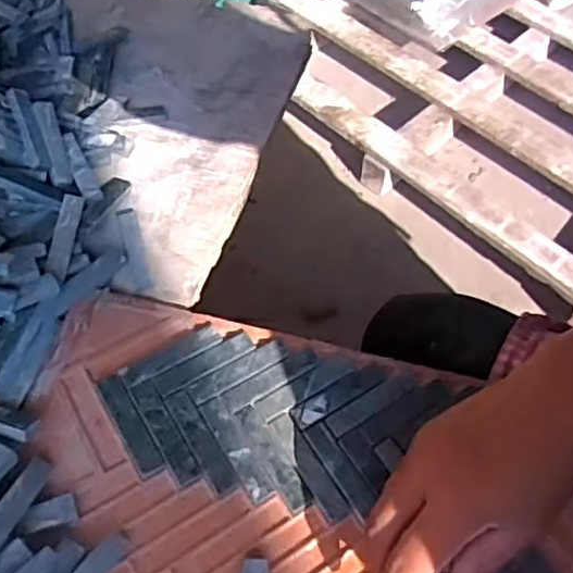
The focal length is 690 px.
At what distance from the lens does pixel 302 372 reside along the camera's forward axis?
426 millimetres

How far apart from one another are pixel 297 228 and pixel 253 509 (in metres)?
0.731

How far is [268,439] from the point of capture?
1.324ft

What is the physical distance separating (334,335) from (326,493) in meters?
0.578

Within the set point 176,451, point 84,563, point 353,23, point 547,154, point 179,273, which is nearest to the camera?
point 84,563

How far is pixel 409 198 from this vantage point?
104.7 centimetres

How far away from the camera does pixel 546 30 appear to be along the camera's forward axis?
4.206ft

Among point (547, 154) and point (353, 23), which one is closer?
point (547, 154)

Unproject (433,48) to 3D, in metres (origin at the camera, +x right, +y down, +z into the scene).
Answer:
(0.277, -0.449, 1.252)

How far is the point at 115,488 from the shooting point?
15.17 inches

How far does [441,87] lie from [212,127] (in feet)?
2.394

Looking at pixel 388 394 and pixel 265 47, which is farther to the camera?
pixel 265 47

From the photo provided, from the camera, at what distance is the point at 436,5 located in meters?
1.157

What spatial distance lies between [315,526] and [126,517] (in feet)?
0.322

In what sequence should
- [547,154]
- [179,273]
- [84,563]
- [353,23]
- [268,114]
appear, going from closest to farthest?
[84,563] → [179,273] → [268,114] → [547,154] → [353,23]

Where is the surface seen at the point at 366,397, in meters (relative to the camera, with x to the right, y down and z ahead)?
(0.049, 0.064, 0.423)

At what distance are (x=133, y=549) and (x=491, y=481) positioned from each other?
183 millimetres

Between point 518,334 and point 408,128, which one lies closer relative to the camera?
point 518,334

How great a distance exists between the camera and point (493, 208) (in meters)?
0.998

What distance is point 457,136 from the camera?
3.811ft

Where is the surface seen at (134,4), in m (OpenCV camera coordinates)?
(-0.140, -0.259, 0.619)

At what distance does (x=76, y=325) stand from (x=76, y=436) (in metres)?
0.069

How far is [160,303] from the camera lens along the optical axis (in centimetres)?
44.7
